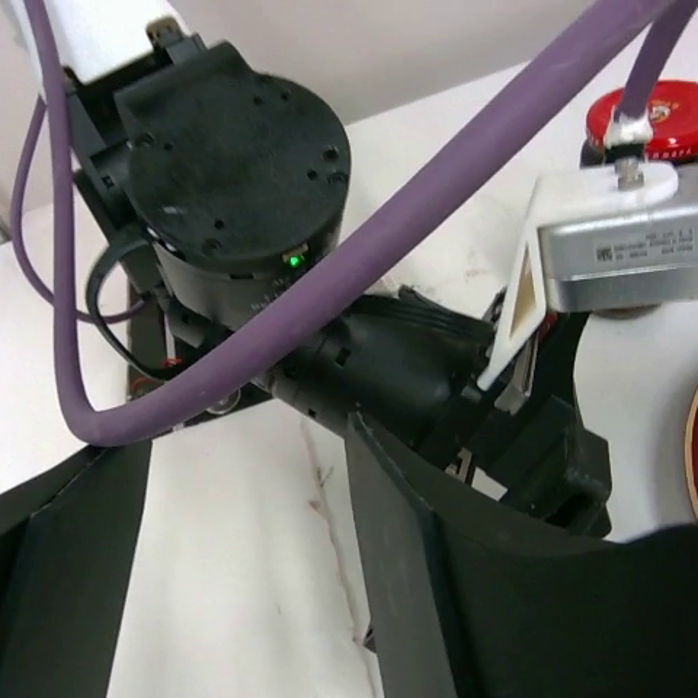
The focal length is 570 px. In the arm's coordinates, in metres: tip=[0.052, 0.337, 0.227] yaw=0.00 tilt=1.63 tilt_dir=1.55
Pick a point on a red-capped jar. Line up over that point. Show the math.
Red-capped jar: at (688, 109)
Where the gripper would land: (366, 657)
Gap right in the picture ≈ 0.217 m
Gap up in the picture ≈ 0.206 m
Picture right, in the arm's axes = (cos(yaw), sin(yaw)) = (cos(0.00), sin(0.00)) = (1.000, 0.000)
Picture up, in the arm's axes = (-sin(yaw), cos(yaw)) = (0.000, 1.000)
Move = gap right × picture right + gap up × picture up = 0.217 × (1.000, 0.000) + 0.206 × (0.000, 1.000) = (0.217, 0.206) m
Goal = tip + move = (0.052, 0.337) + (0.217, 0.206) = (0.269, 0.543) m
Length of the move = √(0.217² + 0.206²) = 0.299 m
Lined up before moving (within 0.02 m)? 0.299 ≥ 0.02, so no
